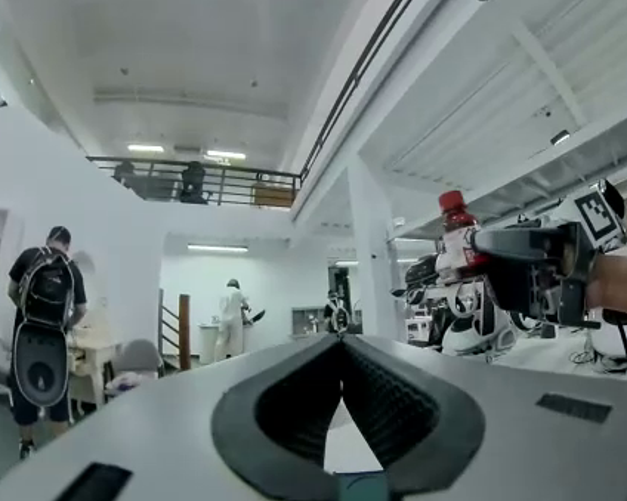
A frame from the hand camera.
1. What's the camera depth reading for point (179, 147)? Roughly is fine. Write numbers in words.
Twenty-one feet
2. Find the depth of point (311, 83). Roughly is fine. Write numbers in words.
Fourteen feet
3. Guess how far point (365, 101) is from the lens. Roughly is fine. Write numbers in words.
Five feet
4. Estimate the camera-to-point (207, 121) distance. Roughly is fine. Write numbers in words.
Eighteen feet
